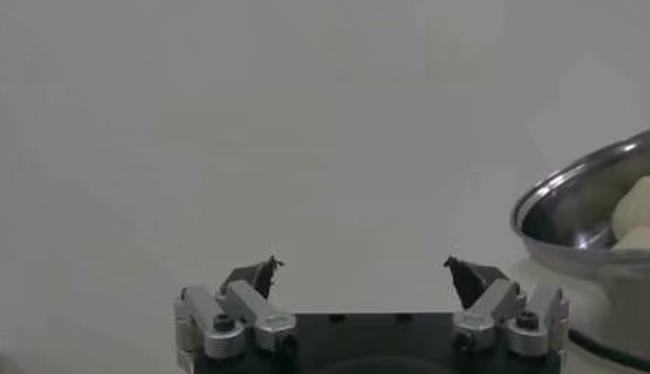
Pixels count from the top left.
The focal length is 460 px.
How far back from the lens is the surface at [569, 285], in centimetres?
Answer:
~27.8 centimetres
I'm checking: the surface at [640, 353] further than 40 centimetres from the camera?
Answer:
no
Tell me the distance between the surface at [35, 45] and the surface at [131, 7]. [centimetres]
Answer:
~13.7 centimetres
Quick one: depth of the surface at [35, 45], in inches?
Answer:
~23.5 inches
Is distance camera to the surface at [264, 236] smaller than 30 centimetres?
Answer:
no
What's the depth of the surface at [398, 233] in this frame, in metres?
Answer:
~0.629 metres
